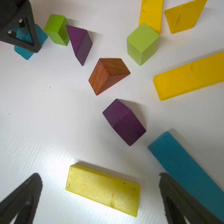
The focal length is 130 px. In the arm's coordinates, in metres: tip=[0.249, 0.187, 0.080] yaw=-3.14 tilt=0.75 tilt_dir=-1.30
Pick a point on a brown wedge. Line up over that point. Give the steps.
Brown wedge: pixel (108, 76)
Going straight down, the gripper lands at: (112, 165)
Gap right in the picture ≈ 0.001 m
Gap up in the picture ≈ 0.106 m
Picture right, in the arm's axes = (cos(yaw), sin(yaw)) = (cos(-3.14), sin(-3.14)) = (-1.000, -0.002)
Picture up, in the arm's axes = (-sin(yaw), cos(yaw)) = (0.002, -1.000)
Move = gap right × picture right + gap up × picture up = 0.001 × (-1.000, -0.002) + 0.106 × (0.002, -1.000) = (-0.001, -0.106) m
Target = tip + move = (0.249, 0.187) + (-0.001, -0.106) = (0.248, 0.081) m
Length of the move = √((-0.001)² + (-0.106)²) = 0.106 m
Lined up to begin with (within 0.02 m)? 0.106 ≥ 0.02, so no
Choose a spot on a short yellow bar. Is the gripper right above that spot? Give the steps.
Short yellow bar: pixel (103, 191)
Going straight down, the gripper lands at: (112, 165)
Gap right in the picture ≈ -0.010 m
Gap up in the picture ≈ -0.025 m
Picture right, in the arm's axes = (cos(yaw), sin(yaw)) = (cos(-3.14), sin(-3.14)) = (-1.000, -0.002)
Picture up, in the arm's axes = (-sin(yaw), cos(yaw)) = (0.002, -1.000)
Move = gap right × picture right + gap up × picture up = -0.010 × (-1.000, -0.002) + (-0.025) × (0.002, -1.000) = (0.010, 0.025) m
Target = tip + move = (0.249, 0.187) + (0.010, 0.025) = (0.259, 0.212) m
Length of the move = √(0.010² + 0.025²) = 0.027 m
Lined up (within 0.02 m)? 0.027 ≥ 0.02, so no
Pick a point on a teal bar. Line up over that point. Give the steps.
Teal bar: pixel (193, 174)
Going straight down, the gripper lands at: (112, 165)
Gap right in the picture ≈ 0.087 m
Gap up in the picture ≈ -0.002 m
Picture right, in the arm's axes = (cos(yaw), sin(yaw)) = (cos(-3.14), sin(-3.14)) = (-1.000, -0.002)
Picture up, in the arm's axes = (-sin(yaw), cos(yaw)) = (0.002, -1.000)
Move = gap right × picture right + gap up × picture up = 0.087 × (-1.000, -0.002) + (-0.002) × (0.002, -1.000) = (-0.087, 0.002) m
Target = tip + move = (0.249, 0.187) + (-0.087, 0.002) = (0.162, 0.189) m
Length of the move = √((-0.087)² + 0.002²) = 0.087 m
Lined up to begin with (within 0.02 m)? 0.087 ≥ 0.02, so no
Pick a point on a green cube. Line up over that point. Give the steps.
Green cube: pixel (141, 43)
Going straight down, the gripper lands at: (112, 165)
Gap right in the picture ≈ 0.044 m
Gap up in the picture ≈ 0.142 m
Picture right, in the arm's axes = (cos(yaw), sin(yaw)) = (cos(-3.14), sin(-3.14)) = (-1.000, -0.002)
Picture up, in the arm's axes = (-sin(yaw), cos(yaw)) = (0.002, -1.000)
Move = gap right × picture right + gap up × picture up = 0.044 × (-1.000, -0.002) + 0.142 × (0.002, -1.000) = (-0.044, -0.142) m
Target = tip + move = (0.249, 0.187) + (-0.044, -0.142) = (0.205, 0.045) m
Length of the move = √((-0.044)² + (-0.142)²) = 0.149 m
Lined up to begin with (within 0.02 m)? 0.149 ≥ 0.02, so no
